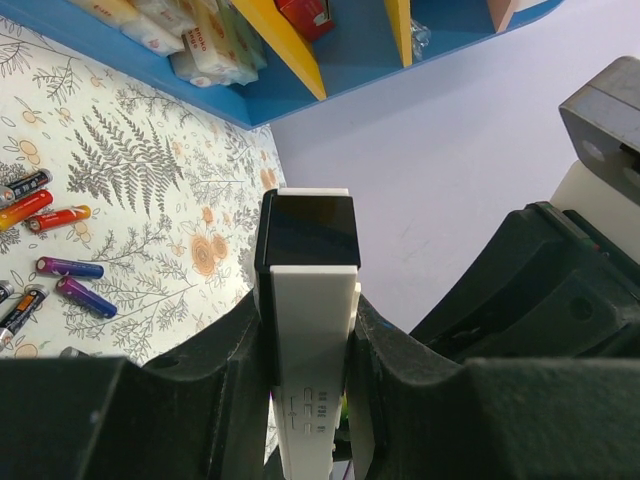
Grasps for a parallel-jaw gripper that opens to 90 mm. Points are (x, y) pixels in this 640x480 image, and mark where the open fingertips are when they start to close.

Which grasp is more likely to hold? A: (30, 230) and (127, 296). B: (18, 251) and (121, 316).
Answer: B

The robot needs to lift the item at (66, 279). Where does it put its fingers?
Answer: [[64, 314], [91, 251]]

